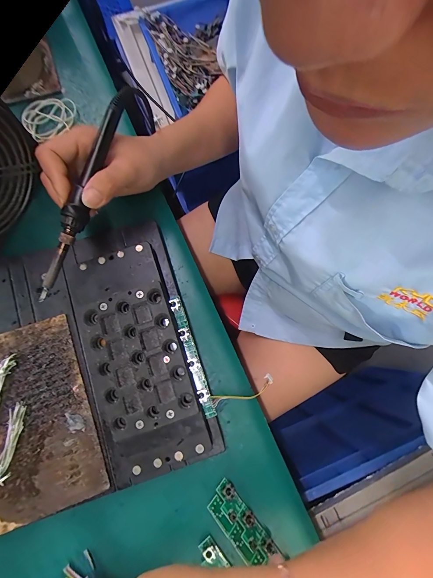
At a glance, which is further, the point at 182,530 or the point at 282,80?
the point at 182,530

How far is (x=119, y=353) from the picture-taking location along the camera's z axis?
10.16 inches

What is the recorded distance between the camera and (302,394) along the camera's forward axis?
0.465 metres

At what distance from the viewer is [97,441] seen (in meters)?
0.250

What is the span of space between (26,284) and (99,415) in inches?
5.74

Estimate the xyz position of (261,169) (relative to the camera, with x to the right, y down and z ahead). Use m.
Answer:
(0.043, -0.116, 0.264)

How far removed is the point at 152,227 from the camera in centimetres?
30.0

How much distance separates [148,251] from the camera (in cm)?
27.1

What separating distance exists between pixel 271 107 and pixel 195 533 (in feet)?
1.291

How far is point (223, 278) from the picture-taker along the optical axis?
48.0cm

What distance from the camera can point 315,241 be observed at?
24.9cm

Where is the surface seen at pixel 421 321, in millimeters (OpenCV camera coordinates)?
(165, 26, 220)

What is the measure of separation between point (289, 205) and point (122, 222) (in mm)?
176

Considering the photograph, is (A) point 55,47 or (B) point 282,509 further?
(A) point 55,47

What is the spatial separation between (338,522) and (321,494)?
3.9 cm

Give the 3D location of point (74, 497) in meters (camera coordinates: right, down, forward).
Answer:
(-0.123, 0.180, 0.237)

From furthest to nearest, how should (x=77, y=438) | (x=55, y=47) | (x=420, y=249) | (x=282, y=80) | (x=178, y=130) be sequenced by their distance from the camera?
(x=55, y=47) > (x=178, y=130) > (x=77, y=438) > (x=282, y=80) > (x=420, y=249)

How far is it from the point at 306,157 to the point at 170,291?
0.175 m

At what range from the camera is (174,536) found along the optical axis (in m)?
0.259

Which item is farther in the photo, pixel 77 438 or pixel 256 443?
pixel 256 443

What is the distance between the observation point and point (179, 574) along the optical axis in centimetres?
19.3

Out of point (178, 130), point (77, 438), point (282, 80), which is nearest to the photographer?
point (282, 80)

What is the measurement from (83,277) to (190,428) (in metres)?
0.176
